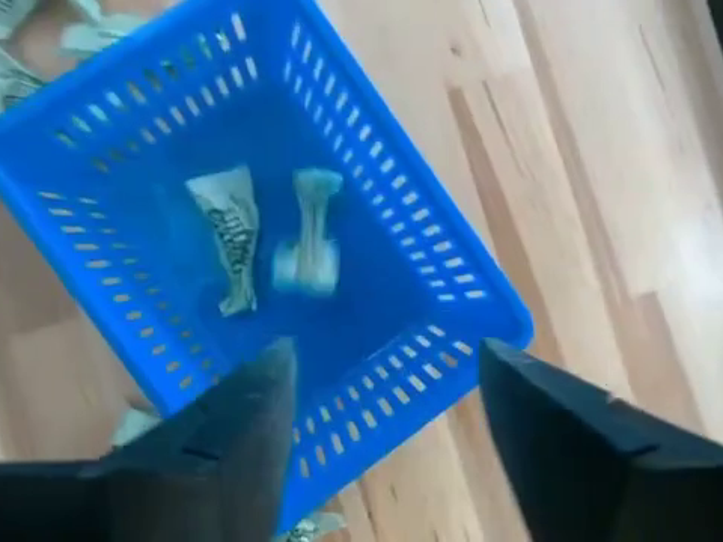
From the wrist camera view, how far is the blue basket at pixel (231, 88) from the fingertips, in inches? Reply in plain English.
The gap from the gripper tips to the blue basket is around 5.4 inches.
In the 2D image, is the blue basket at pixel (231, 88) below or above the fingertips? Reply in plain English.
The blue basket at pixel (231, 88) appears above the fingertips in the 2D image.
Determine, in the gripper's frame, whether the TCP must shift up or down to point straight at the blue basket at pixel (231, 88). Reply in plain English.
In the gripper's frame, the vertical direction toward the blue basket at pixel (231, 88) is up.
